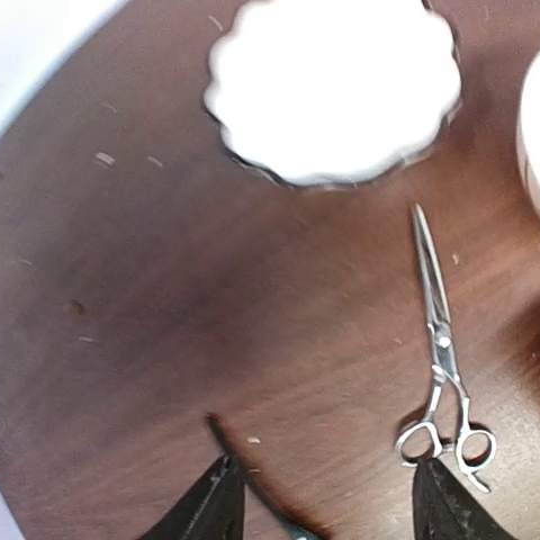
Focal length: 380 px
### In this photo, is the gripper on the right or the left side of the thinning scissors @ [443, 359]?
left

### If the gripper moves 2.5 inches straight forward, do its fingertips undershoot the position level with the thinning scissors @ [443, 359]?
yes

